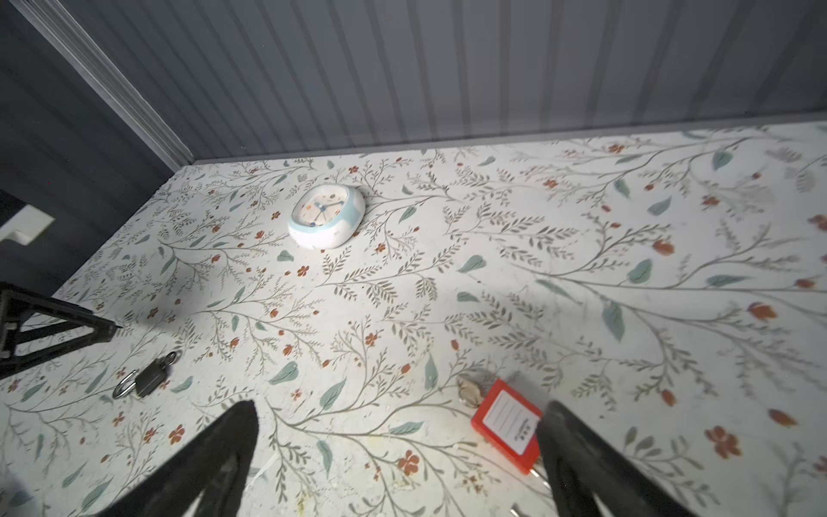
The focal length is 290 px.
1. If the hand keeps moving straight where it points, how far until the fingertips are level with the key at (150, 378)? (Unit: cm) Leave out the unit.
17.8
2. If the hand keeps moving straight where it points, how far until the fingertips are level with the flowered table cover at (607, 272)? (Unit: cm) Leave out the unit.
17.1
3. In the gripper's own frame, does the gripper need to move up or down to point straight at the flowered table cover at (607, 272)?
down
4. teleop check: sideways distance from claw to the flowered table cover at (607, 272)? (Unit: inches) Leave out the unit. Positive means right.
+7.8
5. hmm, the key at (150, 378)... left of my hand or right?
left
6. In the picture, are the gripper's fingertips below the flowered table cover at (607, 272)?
yes
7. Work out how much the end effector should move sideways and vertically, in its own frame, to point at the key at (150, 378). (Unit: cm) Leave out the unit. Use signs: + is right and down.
[-28.3, +18.4]
